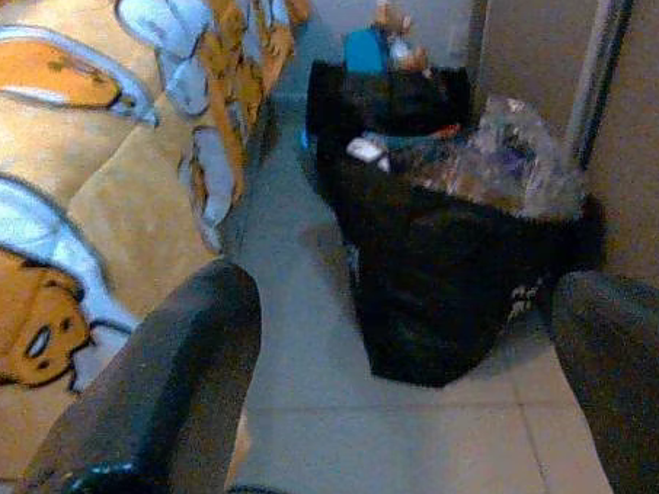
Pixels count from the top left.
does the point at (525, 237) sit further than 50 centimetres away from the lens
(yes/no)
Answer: yes
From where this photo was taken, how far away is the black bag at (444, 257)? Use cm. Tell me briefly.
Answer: Around 87.6 centimetres.
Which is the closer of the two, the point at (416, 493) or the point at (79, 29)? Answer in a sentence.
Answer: That's the point at (79, 29).
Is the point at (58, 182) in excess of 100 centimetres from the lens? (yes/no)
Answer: no
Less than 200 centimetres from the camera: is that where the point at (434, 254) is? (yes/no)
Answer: yes
